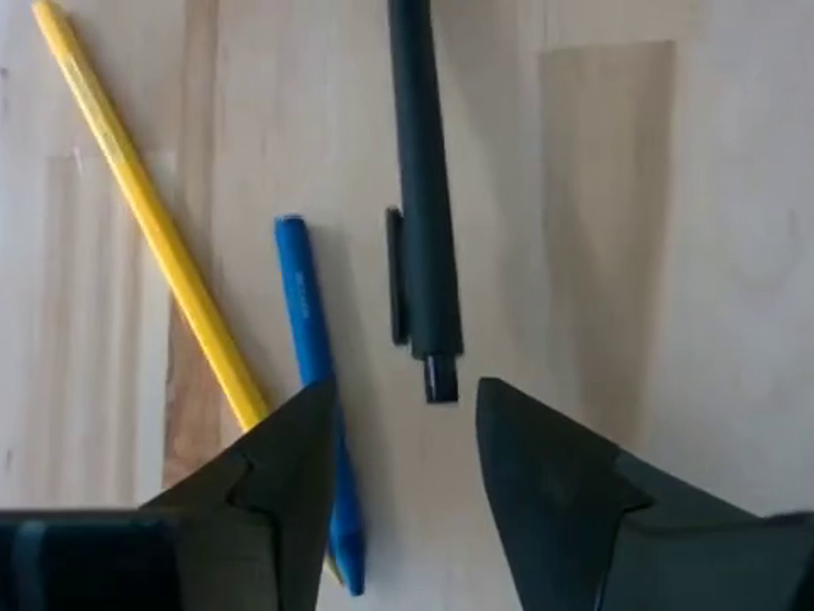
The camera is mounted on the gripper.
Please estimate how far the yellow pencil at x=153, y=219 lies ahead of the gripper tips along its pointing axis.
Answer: Around 44 millimetres forward.
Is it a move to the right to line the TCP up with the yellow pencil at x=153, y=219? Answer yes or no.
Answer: No
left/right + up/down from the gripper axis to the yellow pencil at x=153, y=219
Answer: Move 65 millimetres left and 29 millimetres up.
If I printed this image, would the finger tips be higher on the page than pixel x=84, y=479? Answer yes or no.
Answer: Yes.
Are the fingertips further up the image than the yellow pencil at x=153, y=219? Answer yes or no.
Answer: No.
